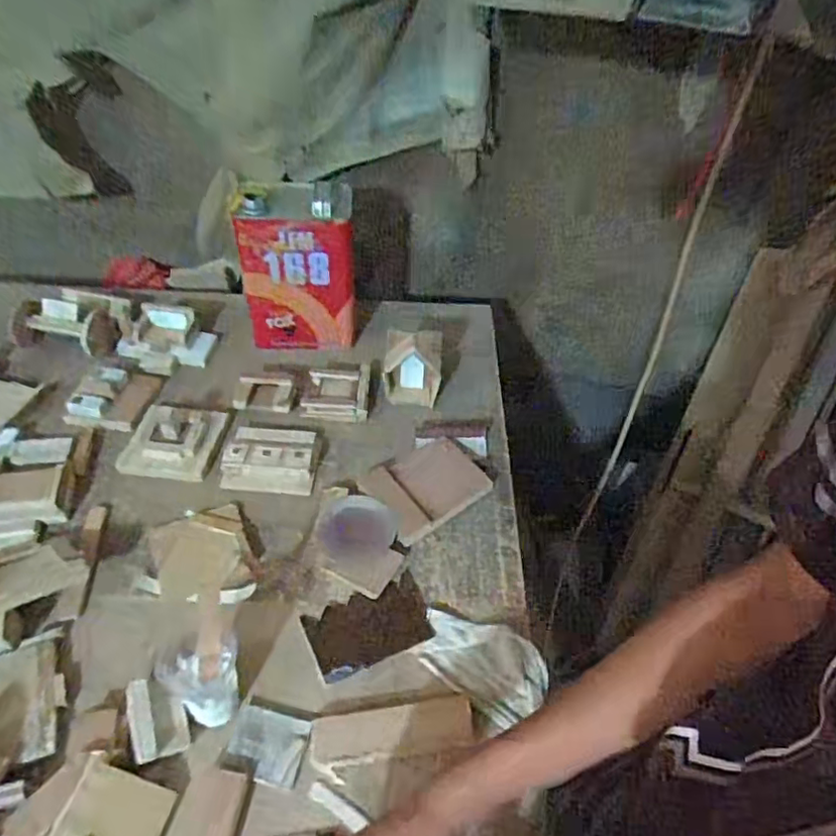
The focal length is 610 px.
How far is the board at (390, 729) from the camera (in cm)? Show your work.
Edges: (308, 747), (471, 719)
Physical size ≈ 16.3 cm
Size in pixels = √((471 - 308)² + (747 - 719)²) = 165 px
Distance = focal length · physical size / size in pixels = 610 · 16.3 / 165 = 60.3 cm
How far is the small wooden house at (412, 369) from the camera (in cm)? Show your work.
Edges: (419, 330), (419, 406)
Physical size ≈ 11.5 cm
Size in pixels = 406 - 330 = 76 px
Distance = focal length · physical size / size in pixels = 610 · 11.5 / 76 = 92.3 cm
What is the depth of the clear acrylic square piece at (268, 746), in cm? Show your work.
Edges: (231, 736), (303, 757)
Physical size ≈ 7.2 cm
Size in pixels = √((303 - 231)² + (757 - 736)²) = 75 px
Distance = focal length · physical size / size in pixels = 610 · 7.2 / 75 = 58.6 cm
